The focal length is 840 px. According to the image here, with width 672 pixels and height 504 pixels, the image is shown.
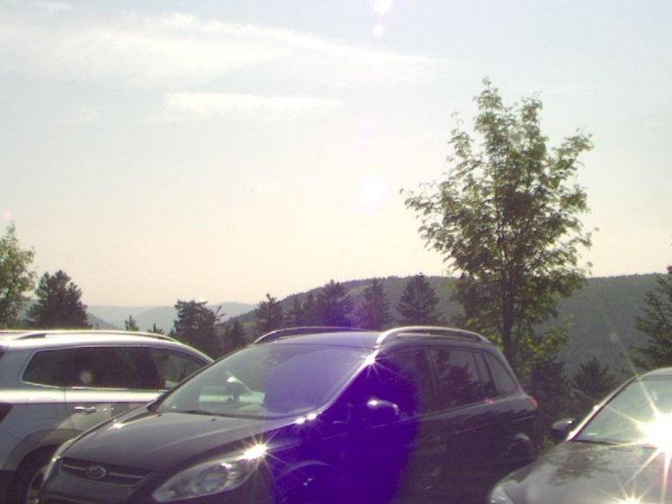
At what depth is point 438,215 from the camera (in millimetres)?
10361

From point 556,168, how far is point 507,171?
0.91 meters

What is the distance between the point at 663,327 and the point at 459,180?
38.3 feet

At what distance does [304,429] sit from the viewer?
473 cm

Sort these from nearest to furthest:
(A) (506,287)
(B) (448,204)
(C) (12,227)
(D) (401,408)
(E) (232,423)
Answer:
(E) (232,423), (D) (401,408), (A) (506,287), (B) (448,204), (C) (12,227)

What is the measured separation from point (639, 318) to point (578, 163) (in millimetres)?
11631

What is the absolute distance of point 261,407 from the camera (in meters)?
5.27

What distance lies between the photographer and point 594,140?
9.49 meters

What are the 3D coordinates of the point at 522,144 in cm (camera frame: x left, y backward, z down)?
(-213, -969, -117)

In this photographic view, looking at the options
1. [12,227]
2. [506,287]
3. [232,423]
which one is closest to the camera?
[232,423]

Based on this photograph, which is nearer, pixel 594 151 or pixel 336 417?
pixel 336 417

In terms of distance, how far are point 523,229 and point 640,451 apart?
19.5ft

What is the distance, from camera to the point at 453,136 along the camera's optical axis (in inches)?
402

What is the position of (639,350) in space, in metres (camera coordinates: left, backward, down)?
(-7.55, -20.66, 2.35)

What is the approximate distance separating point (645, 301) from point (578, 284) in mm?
11550

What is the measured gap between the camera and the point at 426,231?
9.75 metres

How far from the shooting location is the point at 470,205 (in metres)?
10.5

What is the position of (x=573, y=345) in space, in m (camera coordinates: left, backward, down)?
(-2.97, -10.40, 1.12)

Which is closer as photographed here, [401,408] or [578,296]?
[401,408]

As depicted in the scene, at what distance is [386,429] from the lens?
5.26 meters

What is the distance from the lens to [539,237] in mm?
9574

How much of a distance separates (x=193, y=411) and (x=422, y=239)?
16.3 ft

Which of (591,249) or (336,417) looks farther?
(591,249)
